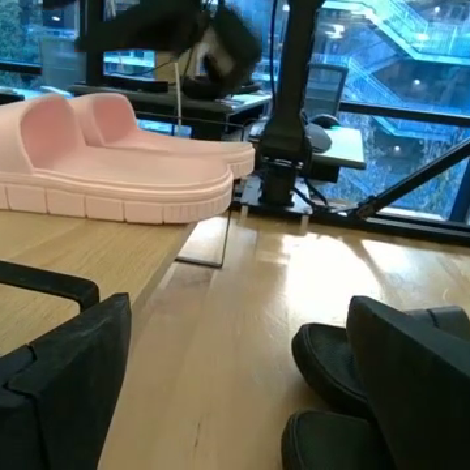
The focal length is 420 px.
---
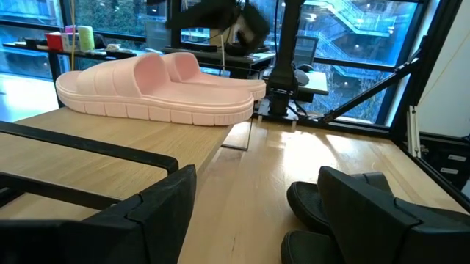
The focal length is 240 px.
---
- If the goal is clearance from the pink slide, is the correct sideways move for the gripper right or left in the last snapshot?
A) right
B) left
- A)
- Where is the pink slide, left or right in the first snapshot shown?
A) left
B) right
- A)
